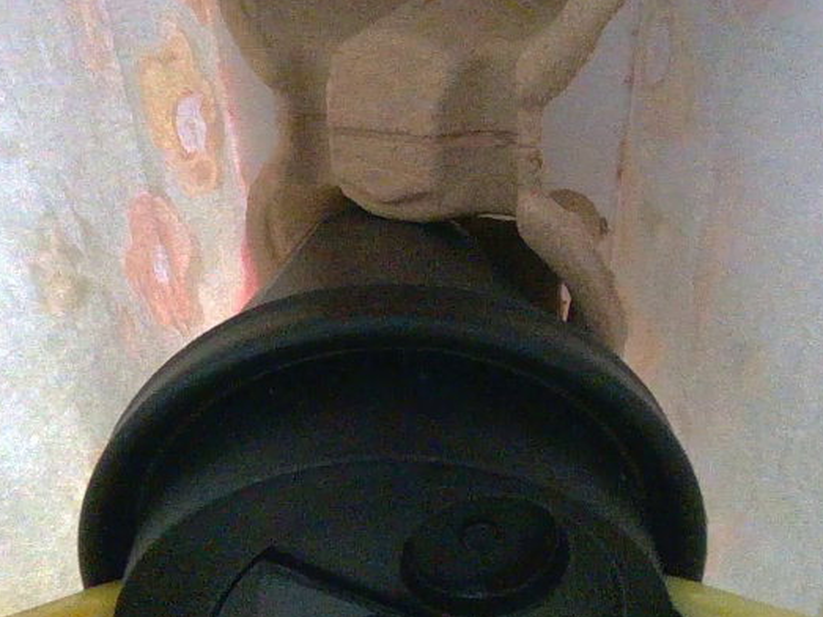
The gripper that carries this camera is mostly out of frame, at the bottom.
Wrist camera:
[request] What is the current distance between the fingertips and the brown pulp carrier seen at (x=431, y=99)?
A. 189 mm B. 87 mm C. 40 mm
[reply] B
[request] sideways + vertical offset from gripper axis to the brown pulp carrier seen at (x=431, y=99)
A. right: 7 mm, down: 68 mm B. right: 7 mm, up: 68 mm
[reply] B
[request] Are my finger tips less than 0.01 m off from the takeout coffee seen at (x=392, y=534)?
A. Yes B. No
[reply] B
